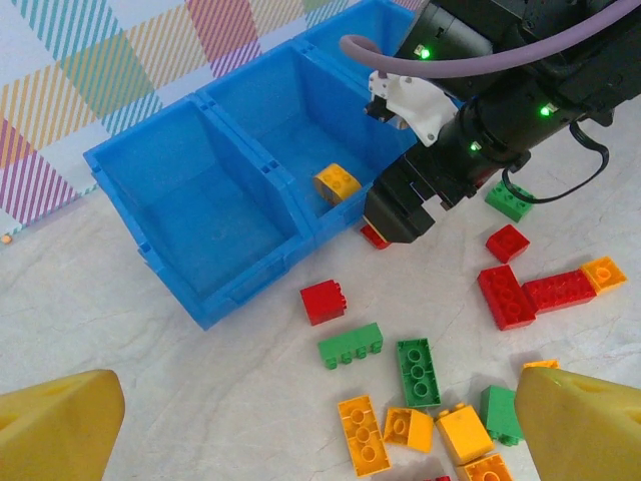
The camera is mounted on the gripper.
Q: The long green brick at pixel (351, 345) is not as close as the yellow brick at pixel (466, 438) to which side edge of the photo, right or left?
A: right
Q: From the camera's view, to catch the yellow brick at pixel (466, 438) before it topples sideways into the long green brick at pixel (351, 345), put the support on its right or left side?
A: left
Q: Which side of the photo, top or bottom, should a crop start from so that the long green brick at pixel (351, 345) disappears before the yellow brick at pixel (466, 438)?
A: top
